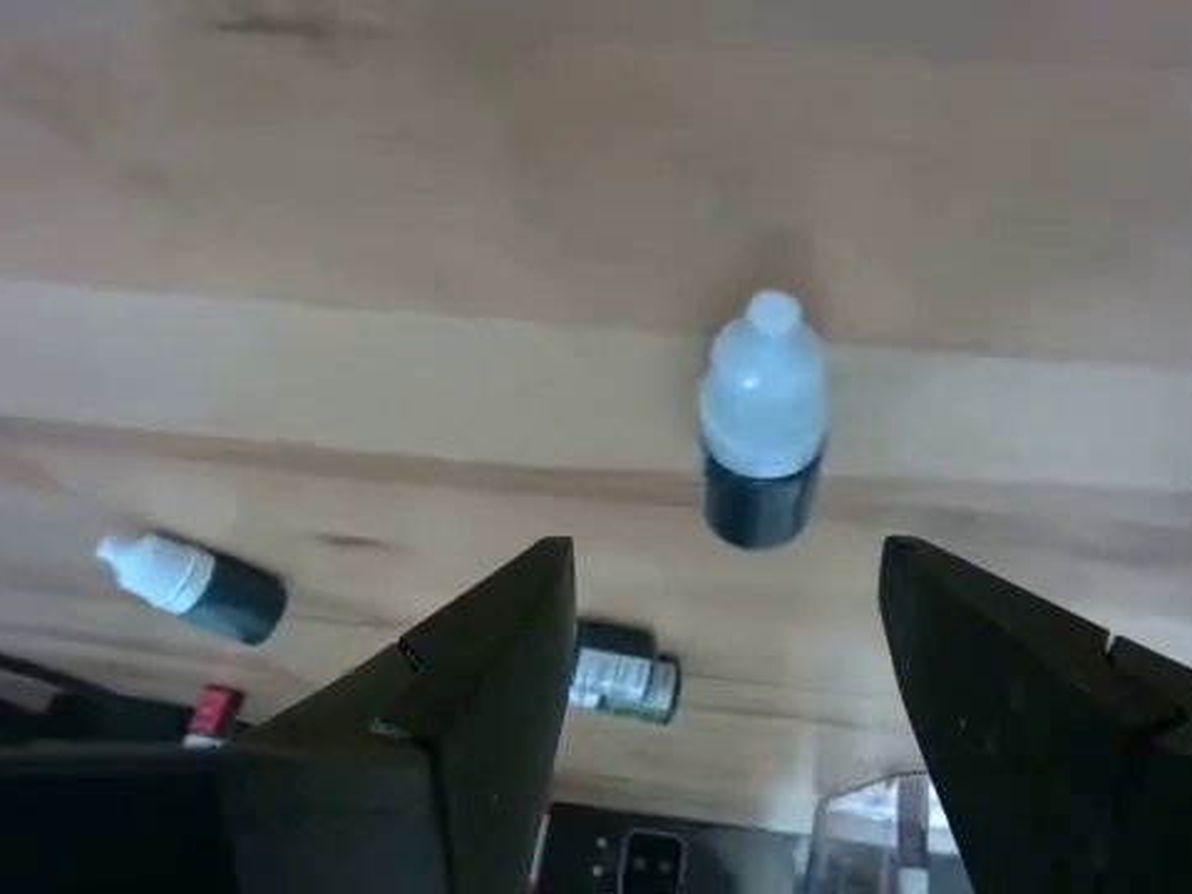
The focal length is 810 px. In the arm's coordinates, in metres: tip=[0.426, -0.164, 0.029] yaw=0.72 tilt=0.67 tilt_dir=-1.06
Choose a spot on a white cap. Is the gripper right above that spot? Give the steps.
White cap: pixel (761, 463)
Spot straight below the gripper: (758, 492)
Gap right in the picture ~ -0.001 m
Gap up in the picture ~ 0.008 m
Picture right, in the arm's axes = (cos(yaw), sin(yaw)) = (cos(0.72), sin(0.72)) = (0.752, 0.659)
Picture up, in the arm's axes = (-sin(yaw), cos(yaw)) = (-0.659, 0.752)
Move = gap right * picture right + gap up * picture up = -0.001 * (0.752, 0.659) + 0.008 * (-0.659, 0.752) = (-0.006, 0.005) m
Target = tip + move = (0.426, -0.164) + (-0.006, 0.005) = (0.420, -0.159) m
Length of the move = sqrt((-0.006)**2 + 0.005**2) = 0.008 m
Lined up (within 0.02 m)? 0.008 < 0.02, so yes
